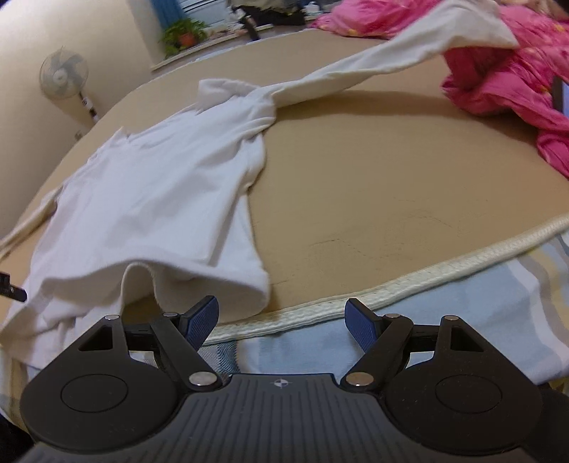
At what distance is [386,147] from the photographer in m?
0.282

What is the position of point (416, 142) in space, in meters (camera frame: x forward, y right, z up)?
(0.277, 0.161, 0.118)

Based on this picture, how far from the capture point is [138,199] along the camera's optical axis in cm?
30.7

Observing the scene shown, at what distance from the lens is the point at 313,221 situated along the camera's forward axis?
23.3 centimetres

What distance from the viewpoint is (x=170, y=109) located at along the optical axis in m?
0.604

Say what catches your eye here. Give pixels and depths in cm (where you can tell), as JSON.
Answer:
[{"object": "potted plant", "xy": [181, 32], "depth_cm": 167.5}, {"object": "standing fan", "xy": [64, 74]}, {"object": "shirt", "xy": [160, 199], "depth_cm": 29.1}, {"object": "pink blanket", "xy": [515, 71]}]

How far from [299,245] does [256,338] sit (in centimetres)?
8.3

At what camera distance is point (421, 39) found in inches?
9.92

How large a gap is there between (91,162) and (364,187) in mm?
547

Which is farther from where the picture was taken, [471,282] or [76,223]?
[76,223]

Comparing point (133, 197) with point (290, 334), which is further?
point (133, 197)

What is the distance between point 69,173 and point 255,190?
2.205ft

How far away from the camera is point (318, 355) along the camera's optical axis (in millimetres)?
159

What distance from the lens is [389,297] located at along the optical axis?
17.1cm

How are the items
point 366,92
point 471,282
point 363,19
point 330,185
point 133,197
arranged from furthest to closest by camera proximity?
1. point 363,19
2. point 366,92
3. point 133,197
4. point 330,185
5. point 471,282

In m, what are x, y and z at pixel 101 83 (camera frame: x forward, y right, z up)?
(1.558, -1.520, 1.316)

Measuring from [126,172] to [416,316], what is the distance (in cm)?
43.8

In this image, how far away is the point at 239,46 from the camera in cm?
121.3
